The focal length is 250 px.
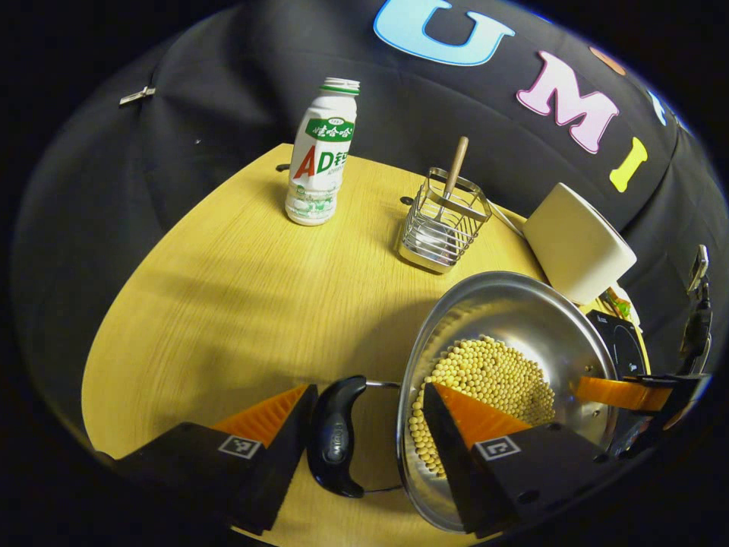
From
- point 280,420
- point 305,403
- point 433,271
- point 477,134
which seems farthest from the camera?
point 477,134

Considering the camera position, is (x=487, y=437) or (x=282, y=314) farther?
(x=282, y=314)

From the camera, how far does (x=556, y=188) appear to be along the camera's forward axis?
1.188ft

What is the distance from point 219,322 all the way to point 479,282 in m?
0.219

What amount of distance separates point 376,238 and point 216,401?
26.0cm

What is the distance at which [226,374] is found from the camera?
0.142m

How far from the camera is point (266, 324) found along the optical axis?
182 mm

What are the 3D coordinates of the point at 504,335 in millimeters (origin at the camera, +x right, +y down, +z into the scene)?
(151, 76, 224)

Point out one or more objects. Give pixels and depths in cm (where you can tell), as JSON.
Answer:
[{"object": "steel pot", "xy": [532, 319], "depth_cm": 21.8}, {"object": "milk bottle", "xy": [320, 159], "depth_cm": 21.4}, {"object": "wooden table", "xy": [228, 303], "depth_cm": 18.2}, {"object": "wooden-handled utensil", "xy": [440, 221]}]

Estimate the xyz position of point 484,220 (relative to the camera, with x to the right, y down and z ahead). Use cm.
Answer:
(11.7, -6.0, 21.4)

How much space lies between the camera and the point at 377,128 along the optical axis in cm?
48.7

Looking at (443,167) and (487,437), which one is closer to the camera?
(487,437)

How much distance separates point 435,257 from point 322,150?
0.597ft

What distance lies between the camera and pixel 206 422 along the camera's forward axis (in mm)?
109

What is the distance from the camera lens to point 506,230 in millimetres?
454

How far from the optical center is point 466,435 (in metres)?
0.073

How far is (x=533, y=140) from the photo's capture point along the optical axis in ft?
1.475

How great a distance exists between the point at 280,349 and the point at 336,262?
12.0 cm
